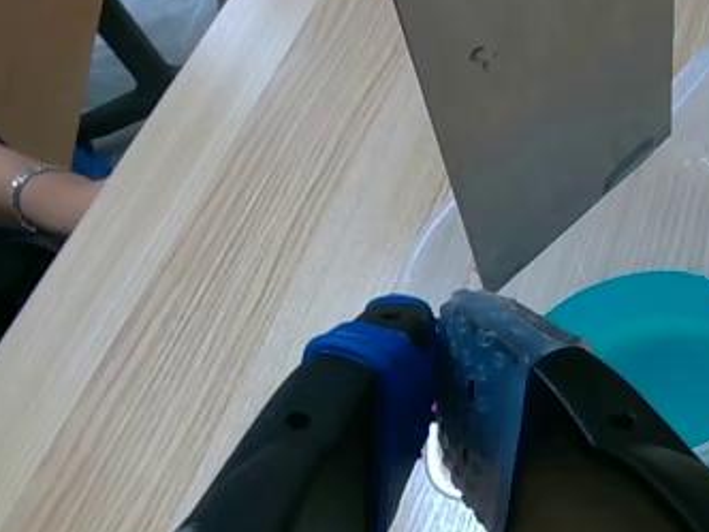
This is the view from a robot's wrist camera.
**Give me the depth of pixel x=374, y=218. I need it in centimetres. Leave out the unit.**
33.8

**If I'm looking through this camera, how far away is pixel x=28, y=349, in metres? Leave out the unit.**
0.386

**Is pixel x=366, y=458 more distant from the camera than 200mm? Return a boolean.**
False

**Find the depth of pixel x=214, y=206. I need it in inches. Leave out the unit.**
15.3

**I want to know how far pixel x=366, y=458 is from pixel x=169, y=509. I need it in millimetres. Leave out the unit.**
211

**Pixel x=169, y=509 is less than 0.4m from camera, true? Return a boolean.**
True

